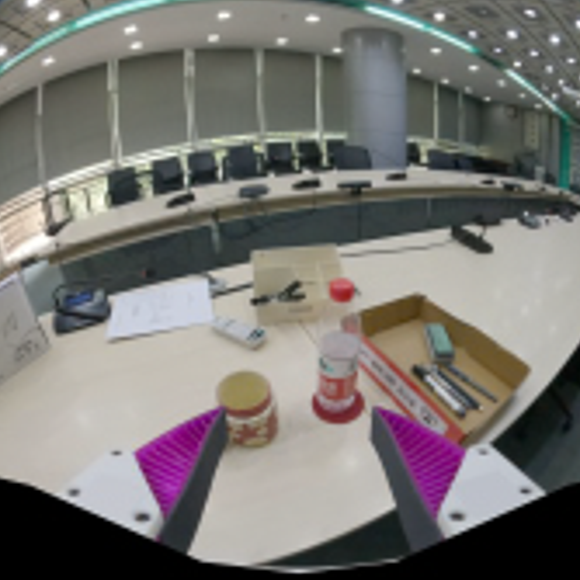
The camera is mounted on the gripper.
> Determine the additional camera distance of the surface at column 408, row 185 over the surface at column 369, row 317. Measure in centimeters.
164.5 cm
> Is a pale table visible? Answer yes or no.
Yes
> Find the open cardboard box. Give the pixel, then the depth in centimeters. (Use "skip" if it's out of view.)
column 439, row 355, 53.7 cm
